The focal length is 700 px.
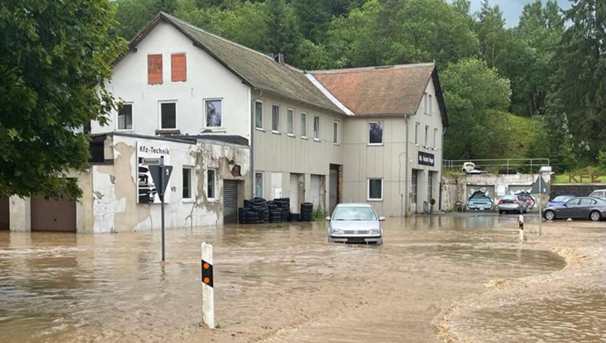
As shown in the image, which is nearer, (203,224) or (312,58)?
(203,224)

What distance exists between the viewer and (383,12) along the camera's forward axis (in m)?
75.9

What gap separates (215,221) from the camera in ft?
110

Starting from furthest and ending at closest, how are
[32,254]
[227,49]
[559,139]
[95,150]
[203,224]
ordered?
[559,139] → [227,49] → [203,224] → [95,150] → [32,254]

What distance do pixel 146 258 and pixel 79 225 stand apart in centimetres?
962

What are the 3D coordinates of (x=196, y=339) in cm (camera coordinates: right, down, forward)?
(-128, 202, 836)

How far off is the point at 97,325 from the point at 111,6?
485cm

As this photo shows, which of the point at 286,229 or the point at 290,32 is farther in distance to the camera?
the point at 290,32

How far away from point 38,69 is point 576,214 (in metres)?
38.2

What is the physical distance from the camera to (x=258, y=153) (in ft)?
120

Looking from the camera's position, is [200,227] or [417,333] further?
[200,227]

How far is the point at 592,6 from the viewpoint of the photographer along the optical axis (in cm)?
6588

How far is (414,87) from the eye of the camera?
160 feet

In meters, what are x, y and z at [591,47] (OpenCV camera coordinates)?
(26.89, -11.58, 64.94)

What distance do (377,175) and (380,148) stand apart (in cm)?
187

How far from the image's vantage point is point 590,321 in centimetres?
1012

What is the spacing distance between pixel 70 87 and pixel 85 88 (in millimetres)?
559

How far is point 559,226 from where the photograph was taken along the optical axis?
3478cm

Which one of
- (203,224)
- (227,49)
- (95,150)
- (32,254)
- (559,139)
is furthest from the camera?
(559,139)

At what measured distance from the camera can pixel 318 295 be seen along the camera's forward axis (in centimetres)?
1205

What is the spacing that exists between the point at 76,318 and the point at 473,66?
61.8 metres

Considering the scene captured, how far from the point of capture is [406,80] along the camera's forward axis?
49.5 metres

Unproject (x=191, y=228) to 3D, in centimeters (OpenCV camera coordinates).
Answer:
(-496, 251, 3086)
